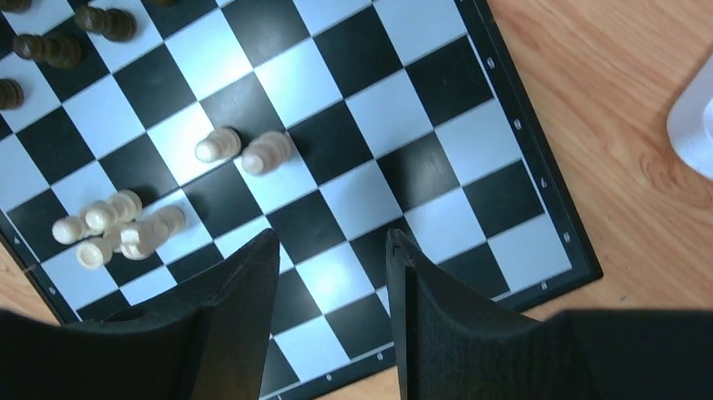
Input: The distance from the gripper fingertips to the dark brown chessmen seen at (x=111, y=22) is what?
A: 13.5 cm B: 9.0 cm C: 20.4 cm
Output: A
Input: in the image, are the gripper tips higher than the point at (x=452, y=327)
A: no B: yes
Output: B
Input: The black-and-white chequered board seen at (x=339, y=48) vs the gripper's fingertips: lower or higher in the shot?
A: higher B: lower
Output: A
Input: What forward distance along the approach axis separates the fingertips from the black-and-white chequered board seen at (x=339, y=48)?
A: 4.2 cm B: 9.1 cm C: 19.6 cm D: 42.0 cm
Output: B
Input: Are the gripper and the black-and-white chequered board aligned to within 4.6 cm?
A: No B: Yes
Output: B
